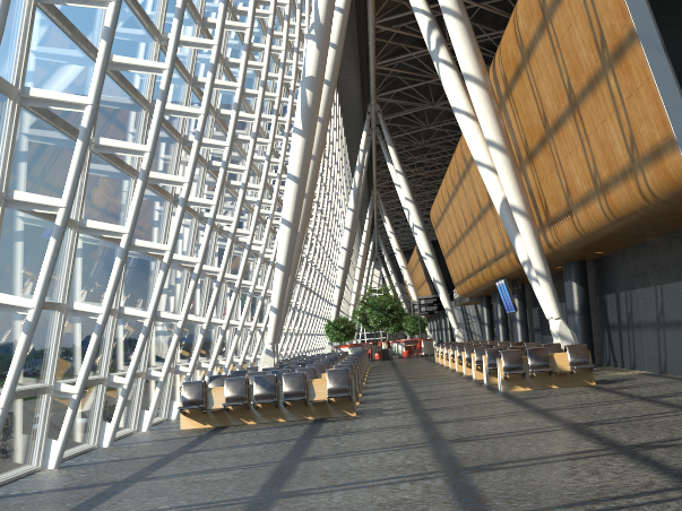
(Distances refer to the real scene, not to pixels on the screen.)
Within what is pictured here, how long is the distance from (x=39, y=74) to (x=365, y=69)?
131 feet

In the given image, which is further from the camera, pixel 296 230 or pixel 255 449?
pixel 296 230

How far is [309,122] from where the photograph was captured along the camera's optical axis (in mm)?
25056

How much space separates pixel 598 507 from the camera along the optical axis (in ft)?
24.3

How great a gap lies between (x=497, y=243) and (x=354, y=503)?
2649 centimetres

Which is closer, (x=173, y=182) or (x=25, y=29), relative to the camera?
(x=25, y=29)

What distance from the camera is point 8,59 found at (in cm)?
1040

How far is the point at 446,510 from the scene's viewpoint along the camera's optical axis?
7.72 metres

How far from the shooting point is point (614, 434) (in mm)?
11896

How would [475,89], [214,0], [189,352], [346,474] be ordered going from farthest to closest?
[475,89] > [189,352] > [214,0] > [346,474]

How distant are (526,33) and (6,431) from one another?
13.5m

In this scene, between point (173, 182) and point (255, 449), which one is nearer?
point (255, 449)

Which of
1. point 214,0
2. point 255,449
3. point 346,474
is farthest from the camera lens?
point 214,0

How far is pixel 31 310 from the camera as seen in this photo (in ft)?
34.1

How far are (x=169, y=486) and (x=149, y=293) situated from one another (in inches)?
325

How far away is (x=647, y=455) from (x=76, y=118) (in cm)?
795

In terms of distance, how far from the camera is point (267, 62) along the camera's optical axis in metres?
21.6

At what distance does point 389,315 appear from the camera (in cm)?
5758

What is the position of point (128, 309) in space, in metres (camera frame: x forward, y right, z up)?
(15.86, -3.43, -0.86)

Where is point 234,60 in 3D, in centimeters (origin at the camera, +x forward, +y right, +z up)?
(2164, -229, 416)

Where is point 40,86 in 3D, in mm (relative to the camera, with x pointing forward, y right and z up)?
(11393, -3454, 1940)

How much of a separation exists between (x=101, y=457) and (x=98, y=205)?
12.0 ft

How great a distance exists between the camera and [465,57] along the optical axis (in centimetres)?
2480
